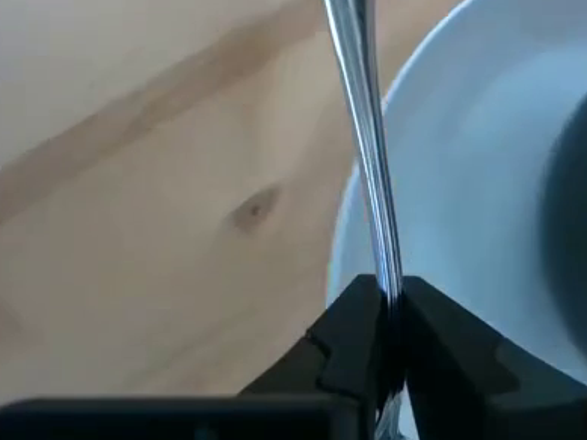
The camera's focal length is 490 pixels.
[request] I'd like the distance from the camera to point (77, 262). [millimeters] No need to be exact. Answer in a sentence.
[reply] Its depth is about 139 millimetres.
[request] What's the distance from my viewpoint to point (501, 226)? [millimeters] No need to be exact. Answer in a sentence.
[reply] It's roughly 177 millimetres from the lens.
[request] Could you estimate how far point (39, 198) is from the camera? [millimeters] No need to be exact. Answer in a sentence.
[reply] The depth is 136 millimetres.
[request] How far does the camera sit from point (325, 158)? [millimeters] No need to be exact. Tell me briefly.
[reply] Somewhere near 163 millimetres.
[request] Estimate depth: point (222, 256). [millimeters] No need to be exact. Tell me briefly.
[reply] About 151 millimetres.
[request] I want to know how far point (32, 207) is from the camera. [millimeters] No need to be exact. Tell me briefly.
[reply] About 135 millimetres.
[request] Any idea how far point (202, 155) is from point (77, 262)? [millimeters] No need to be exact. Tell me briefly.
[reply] Looks like 45 millimetres.
